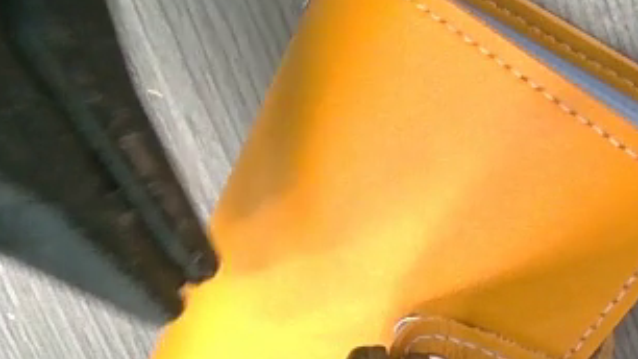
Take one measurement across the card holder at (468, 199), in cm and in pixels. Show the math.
True span ≈ 7.3 cm
Opposite edges: (236, 167), (609, 353)
Apparent span = √((609 − 236)² + (353 − 167)²) = 417 px
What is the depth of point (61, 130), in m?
0.110
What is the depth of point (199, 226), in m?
0.139
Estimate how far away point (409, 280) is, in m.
0.153
